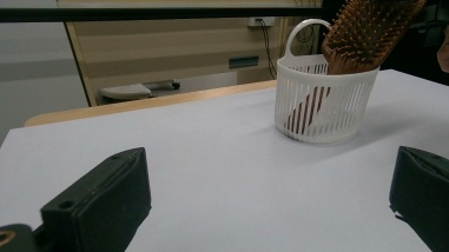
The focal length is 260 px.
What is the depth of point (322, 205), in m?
0.241
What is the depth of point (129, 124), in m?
0.370
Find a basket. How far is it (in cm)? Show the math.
Position in the image: (322, 100)
Edge pixels: (277, 69), (367, 98)
Size in the image = √((367 - 277)² + (98 - 69)²) = 95 px
True size ≈ 11.9 cm
Depth = focal length · true size / size in the image = 260 · 11.9 / 95 = 32.6 cm
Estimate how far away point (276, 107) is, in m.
0.352
